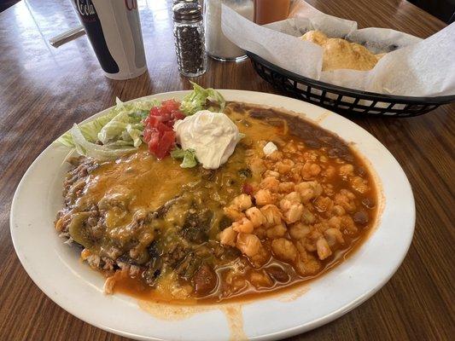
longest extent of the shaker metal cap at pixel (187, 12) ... 3.2 centimetres
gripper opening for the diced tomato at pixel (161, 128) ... 2.7 centimetres
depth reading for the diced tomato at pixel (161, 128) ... 34.8 centimetres
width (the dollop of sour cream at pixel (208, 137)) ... 5.3 centimetres
